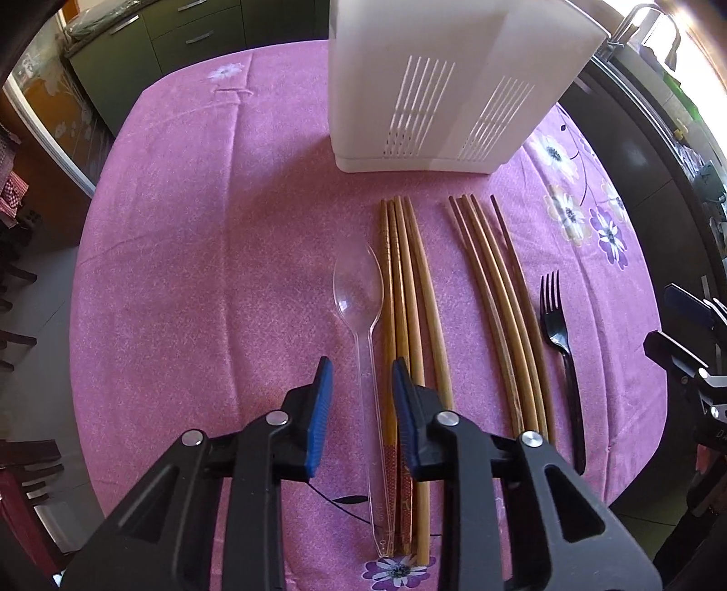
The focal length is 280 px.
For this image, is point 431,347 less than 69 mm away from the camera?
no
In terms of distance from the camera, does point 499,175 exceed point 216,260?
yes
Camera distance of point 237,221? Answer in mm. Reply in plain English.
Estimated at 161 mm.
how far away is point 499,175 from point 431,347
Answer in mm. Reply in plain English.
Looks like 157 mm.
